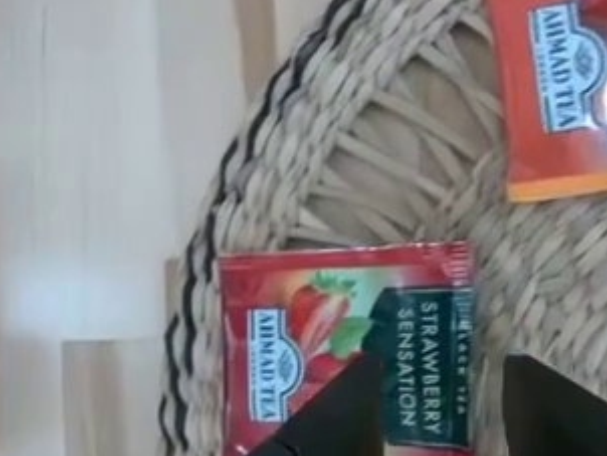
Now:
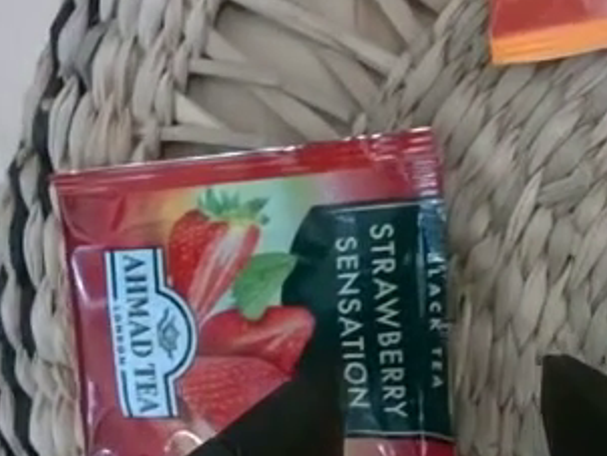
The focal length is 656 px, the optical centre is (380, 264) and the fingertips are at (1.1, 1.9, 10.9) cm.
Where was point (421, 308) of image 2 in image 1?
[452, 359]
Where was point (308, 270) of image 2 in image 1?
[380, 329]
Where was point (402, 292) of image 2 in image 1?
[441, 348]
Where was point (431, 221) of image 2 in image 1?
[463, 302]
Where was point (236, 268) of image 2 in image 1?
[333, 325]
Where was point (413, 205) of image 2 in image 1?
[450, 291]
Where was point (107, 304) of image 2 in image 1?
[246, 344]
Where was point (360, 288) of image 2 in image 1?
[413, 344]
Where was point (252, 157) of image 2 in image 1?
[347, 252]
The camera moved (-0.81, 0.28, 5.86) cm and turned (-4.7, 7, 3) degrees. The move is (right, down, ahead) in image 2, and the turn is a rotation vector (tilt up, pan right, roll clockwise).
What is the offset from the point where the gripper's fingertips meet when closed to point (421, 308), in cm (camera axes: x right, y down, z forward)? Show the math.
Match in image 1: (452, 359)
Lens distortion: small
With the camera's turn undone = (452, 359) rotated by (4.7, -7, -3) degrees = (375, 302)
Shift in x = 375 − 421 = -46 px
Pixels from centre = 375 − 380 = -5 px
Depth = (focal length × move right − pixels from centre × move ahead) / shift = (656 × (-0.81) − (-5) × 5.86) / (-46) = (-531.36 − (-29.3)) / (-46) = -502.06 / (-46) = 10.9 cm
Right of the camera = (x − centre x) × depth / focal length = (421 − 380) × 10.9 / 656 = 0.7 cm
Down from the camera = (y − centre y) × depth / focal length = (308 − 264) × 10.9 / 656 = 0.7 cm
From the fingertips = (right, down, depth) − fingertips = (0.7, 0.7, 10.9) − (1.1, 1.9, 10.9) = (-0.4, -1.2, 0.0) cm
Between the fingers? maybe
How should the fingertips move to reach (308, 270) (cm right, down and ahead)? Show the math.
Match in image 1: (380, 329)
Lens distortion: small
With the camera's turn undone = (380, 329) rotated by (4.7, -7, -3) degrees = (302, 277)
Shift in y = 277 − 270 = 7 px, too small to triangulate
Depth ≈ 11.7 cm
Right of the camera = (x − centre x) × depth / focal length = (308 − 380) × 11.7 / 656 = -1.3 cm
Down from the camera = (y − centre y) × depth / focal length = (270 − 264) × 11.7 / 656 = 0.1 cm
From the fingertips = (right, down, depth) − fingertips = (-1.3, 0.1, 11.7) − (1.1, 1.9, 10.9) = (-2.4, -1.8, 0.8) cm
Between the fingers? maybe
